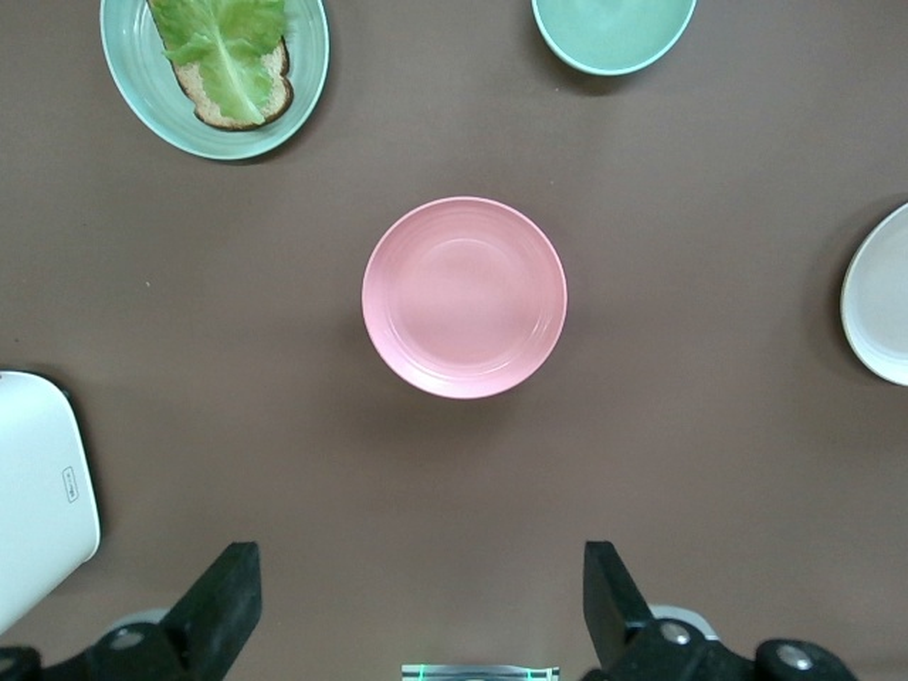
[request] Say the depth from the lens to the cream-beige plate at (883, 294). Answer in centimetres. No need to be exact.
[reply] It's 54 centimetres away.
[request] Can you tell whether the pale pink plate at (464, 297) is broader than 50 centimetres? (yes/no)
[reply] no
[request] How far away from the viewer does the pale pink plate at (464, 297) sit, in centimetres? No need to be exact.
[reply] Approximately 56 centimetres.
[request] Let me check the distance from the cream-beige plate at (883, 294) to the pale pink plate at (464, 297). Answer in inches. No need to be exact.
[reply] I get 16 inches.
